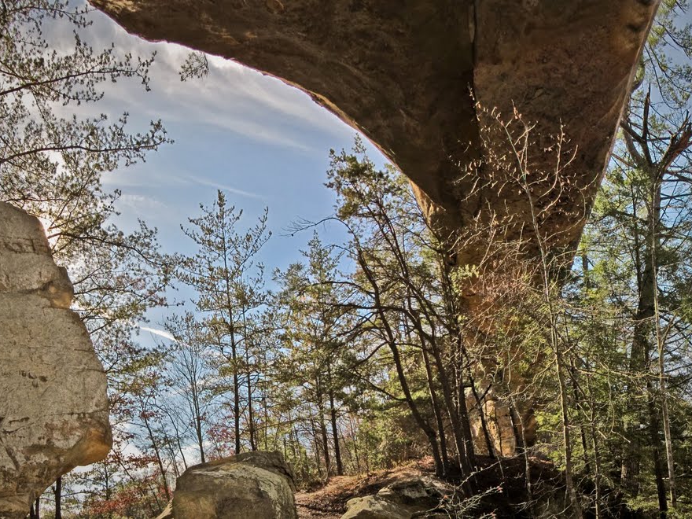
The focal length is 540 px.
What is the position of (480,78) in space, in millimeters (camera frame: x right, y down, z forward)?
(2207, -2980, 8826)

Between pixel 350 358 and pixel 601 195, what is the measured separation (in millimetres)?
5950

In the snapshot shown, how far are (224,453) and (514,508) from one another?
12.2 meters

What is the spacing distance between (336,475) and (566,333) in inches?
373

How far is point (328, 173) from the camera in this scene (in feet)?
33.2

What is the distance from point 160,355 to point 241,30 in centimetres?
667

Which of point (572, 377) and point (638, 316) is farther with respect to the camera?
point (638, 316)

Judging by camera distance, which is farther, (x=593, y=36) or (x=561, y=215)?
(x=561, y=215)

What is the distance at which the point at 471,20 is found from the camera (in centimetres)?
874

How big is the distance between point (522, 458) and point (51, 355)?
883cm

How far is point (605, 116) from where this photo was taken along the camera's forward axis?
8887 mm

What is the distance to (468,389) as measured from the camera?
14392 millimetres

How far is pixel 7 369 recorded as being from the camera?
15.8 ft

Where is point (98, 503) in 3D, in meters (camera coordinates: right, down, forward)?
(-6.24, 6.16, 13.73)

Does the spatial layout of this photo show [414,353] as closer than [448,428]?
Yes

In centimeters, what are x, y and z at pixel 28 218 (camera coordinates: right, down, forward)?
(-328, -43, 564)

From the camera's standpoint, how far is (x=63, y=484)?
45.2 feet

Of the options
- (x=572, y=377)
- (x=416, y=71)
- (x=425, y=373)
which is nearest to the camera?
(x=572, y=377)

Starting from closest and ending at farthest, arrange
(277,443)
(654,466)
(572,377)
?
(572,377) → (654,466) → (277,443)

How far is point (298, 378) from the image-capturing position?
38.5 ft

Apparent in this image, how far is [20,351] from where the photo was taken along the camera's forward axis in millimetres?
4964

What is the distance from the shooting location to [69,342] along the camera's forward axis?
530cm

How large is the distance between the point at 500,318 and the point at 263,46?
6254 mm
